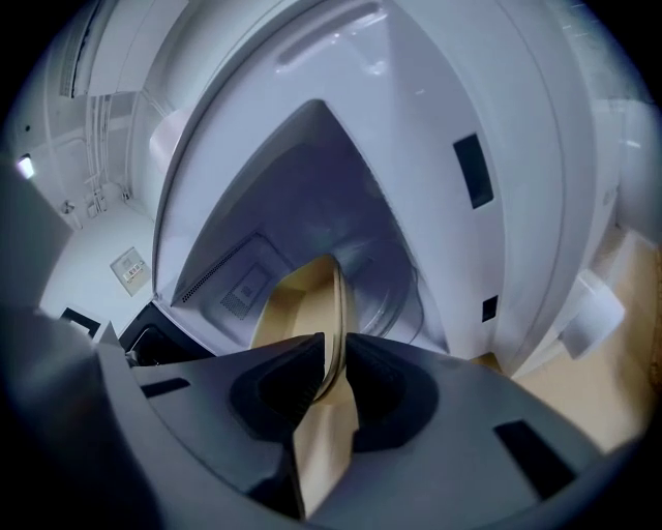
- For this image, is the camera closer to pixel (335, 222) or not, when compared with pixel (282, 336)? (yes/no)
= no
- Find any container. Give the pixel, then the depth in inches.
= (300, 300), 8.4 inches
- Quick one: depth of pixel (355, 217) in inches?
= 13.0
